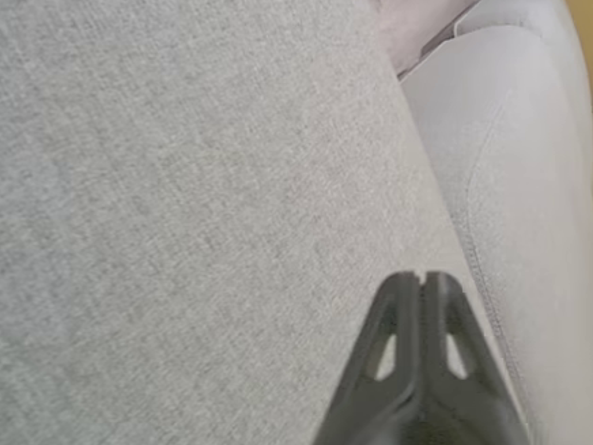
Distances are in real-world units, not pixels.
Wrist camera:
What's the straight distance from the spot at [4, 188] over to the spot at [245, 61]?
~0.110 metres
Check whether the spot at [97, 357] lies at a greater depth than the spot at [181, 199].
no
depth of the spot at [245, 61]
~0.239 metres
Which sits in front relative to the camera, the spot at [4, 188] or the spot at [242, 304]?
the spot at [4, 188]
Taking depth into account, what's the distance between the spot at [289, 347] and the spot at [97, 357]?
~0.071 metres
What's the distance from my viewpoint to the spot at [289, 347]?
~0.214 metres
